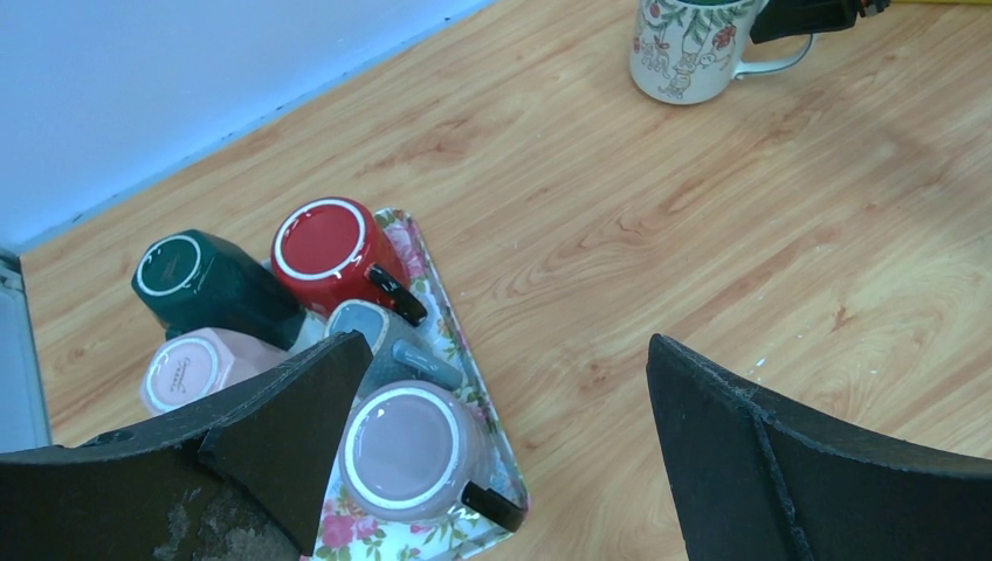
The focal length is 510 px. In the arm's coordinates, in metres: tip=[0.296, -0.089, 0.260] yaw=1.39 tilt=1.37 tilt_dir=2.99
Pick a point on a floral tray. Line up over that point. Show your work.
Floral tray: pixel (356, 537)
Where the gripper would land: (554, 466)
Error right in the image ~ -0.145 m
Error up in the image ~ -0.047 m
Image right, in the arm's axes = (cos(yaw), sin(yaw)) = (cos(1.39), sin(1.39)) = (0.180, 0.984)
Image up, in the arm's axes = (-sin(yaw), cos(yaw)) = (-0.984, 0.180)
Move = error right * image right + error up * image up = -0.145 * (0.180, 0.984) + (-0.047) * (-0.984, 0.180) = (0.020, -0.151) m
New position = tip + move = (0.296, -0.089) + (0.020, -0.151) = (0.316, -0.240) m
Length of the move = sqrt(0.020**2 + (-0.151)**2) = 0.152 m
Already lined up (within 0.02 m)? 0.152 >= 0.02, so no
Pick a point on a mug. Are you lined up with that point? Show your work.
Mug: pixel (418, 452)
Where the gripper would land: (554, 466)
Error right in the image ~ -0.076 m
Error up in the image ~ -0.003 m
Image right, in the arm's axes = (cos(yaw), sin(yaw)) = (cos(1.39), sin(1.39)) = (0.180, 0.984)
Image up, in the arm's axes = (-sin(yaw), cos(yaw)) = (-0.984, 0.180)
Move = error right * image right + error up * image up = -0.076 * (0.180, 0.984) + (-0.003) * (-0.984, 0.180) = (-0.011, -0.075) m
New position = tip + move = (0.296, -0.089) + (-0.011, -0.075) = (0.285, -0.164) m
Length of the move = sqrt((-0.011)**2 + (-0.075)**2) = 0.076 m
Lined up (within 0.02 m)? 0.076 >= 0.02, so no
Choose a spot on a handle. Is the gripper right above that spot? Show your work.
Handle: pixel (446, 374)
Where the gripper would land: (554, 466)
Error right in the image ~ -0.071 m
Error up in the image ~ 0.057 m
Image right, in the arm's axes = (cos(yaw), sin(yaw)) = (cos(1.39), sin(1.39)) = (0.180, 0.984)
Image up, in the arm's axes = (-sin(yaw), cos(yaw)) = (-0.984, 0.180)
Move = error right * image right + error up * image up = -0.071 * (0.180, 0.984) + 0.057 * (-0.984, 0.180) = (-0.069, -0.060) m
New position = tip + move = (0.296, -0.089) + (-0.069, -0.060) = (0.227, -0.149) m
Length of the move = sqrt((-0.069)**2 + (-0.060)**2) = 0.091 m
Lined up (within 0.02 m)? 0.091 >= 0.02, so no
